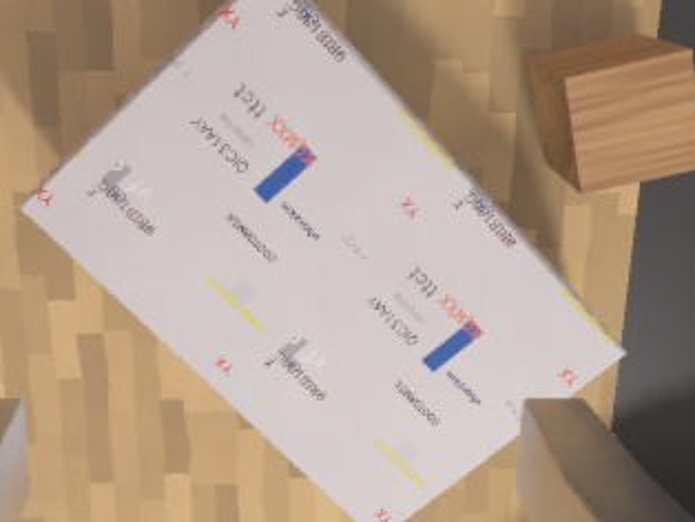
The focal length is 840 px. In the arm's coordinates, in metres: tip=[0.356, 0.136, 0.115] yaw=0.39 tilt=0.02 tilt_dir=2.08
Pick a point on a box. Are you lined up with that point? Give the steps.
Box: pixel (319, 257)
Where the gripper would land: (272, 223)
Error right in the picture ≈ 0.011 m
Error up in the picture ≈ -0.009 m
Picture right, in the arm's axes = (cos(yaw), sin(yaw)) = (cos(0.39), sin(0.39)) = (0.925, 0.380)
Picture up, in the arm's axes = (-sin(yaw), cos(yaw)) = (-0.380, 0.925)
Move = error right × picture right + error up × picture up = 0.011 × (0.925, 0.380) + (-0.009) × (-0.380, 0.925) = (0.014, -0.004) m
Goal = tip + move = (0.356, 0.136) + (0.014, -0.004) = (0.370, 0.132) m
Length of the move = √(0.014² + (-0.004)²) = 0.015 m
Lined up (within 0.02 m)? 0.015 < 0.02, so yes
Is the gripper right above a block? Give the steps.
Block: pixel (618, 111)
Where the gripper would land: (272, 223)
Error right in the picture ≈ 0.087 m
Error up in the picture ≈ 0.026 m
Picture right, in the arm's axes = (cos(yaw), sin(yaw)) = (cos(0.39), sin(0.39)) = (0.925, 0.380)
Picture up, in the arm's axes = (-sin(yaw), cos(yaw)) = (-0.380, 0.925)
Move = error right × picture right + error up × picture up = 0.087 × (0.925, 0.380) + 0.026 × (-0.380, 0.925) = (0.071, 0.057) m
Goal = tip + move = (0.356, 0.136) + (0.071, 0.057) = (0.427, 0.193) m
Length of the move = √(0.071² + 0.057²) = 0.091 m
Lined up (within 0.02 m)? 0.091 ≥ 0.02, so no
